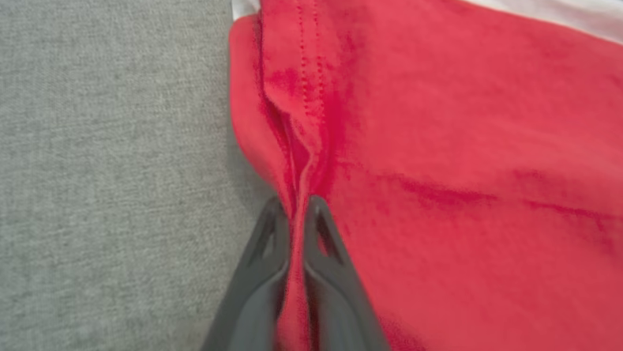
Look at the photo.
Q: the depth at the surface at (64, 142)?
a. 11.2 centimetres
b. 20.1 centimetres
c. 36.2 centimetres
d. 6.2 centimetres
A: a
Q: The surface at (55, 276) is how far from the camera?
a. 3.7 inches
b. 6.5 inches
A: a
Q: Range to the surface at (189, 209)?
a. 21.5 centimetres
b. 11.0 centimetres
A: b
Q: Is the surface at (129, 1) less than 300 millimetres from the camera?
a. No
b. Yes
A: b
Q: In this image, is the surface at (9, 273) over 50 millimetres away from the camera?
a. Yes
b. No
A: a
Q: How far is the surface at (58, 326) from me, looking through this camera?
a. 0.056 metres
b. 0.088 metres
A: b
